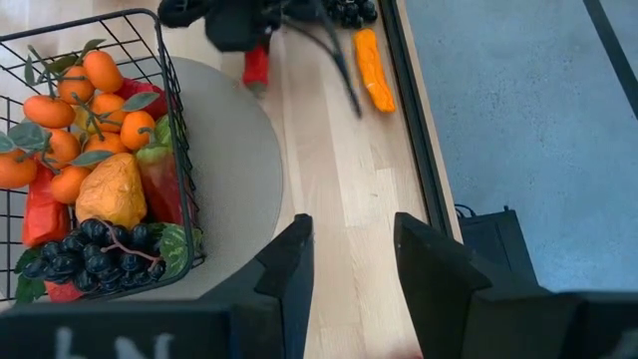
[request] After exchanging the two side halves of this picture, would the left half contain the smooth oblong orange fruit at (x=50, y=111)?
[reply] No.
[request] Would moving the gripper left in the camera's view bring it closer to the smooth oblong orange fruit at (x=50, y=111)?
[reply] Yes.
